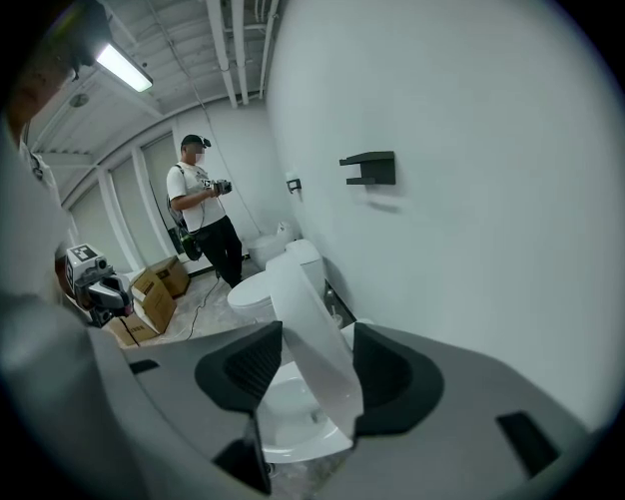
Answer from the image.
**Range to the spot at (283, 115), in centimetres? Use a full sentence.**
From the lens, the spot at (283, 115) is about 116.9 cm away.

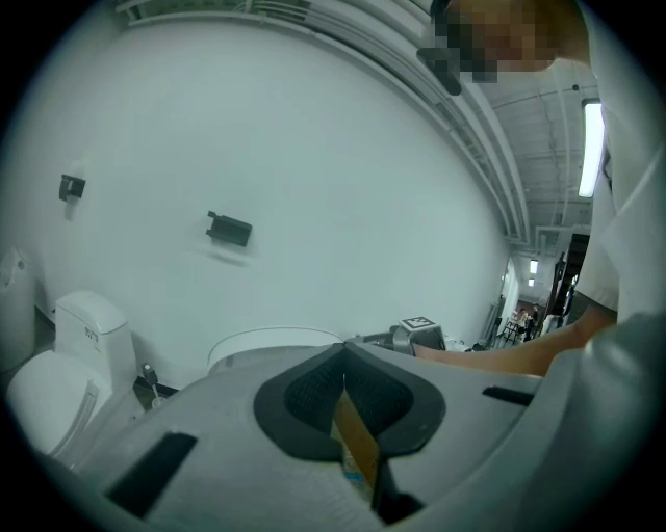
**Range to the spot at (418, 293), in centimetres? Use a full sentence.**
From the lens, the spot at (418, 293) is about 112.1 cm away.

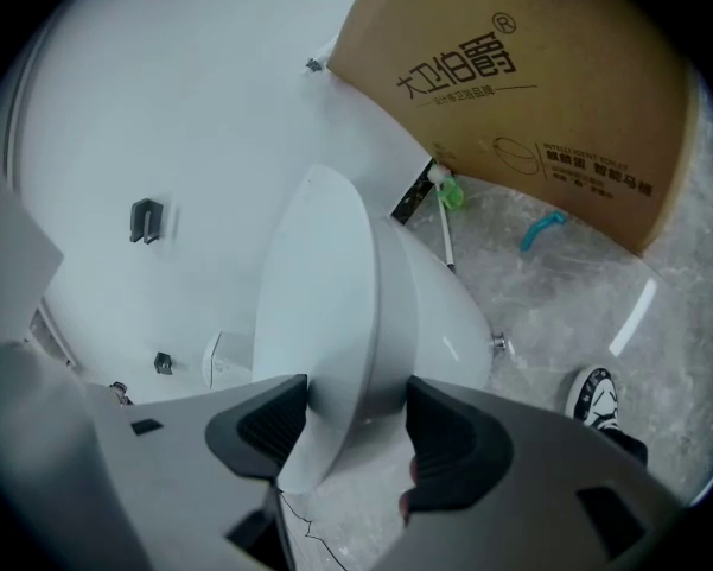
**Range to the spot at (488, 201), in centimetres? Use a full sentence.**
From the lens, the spot at (488, 201) is about 50.4 cm away.

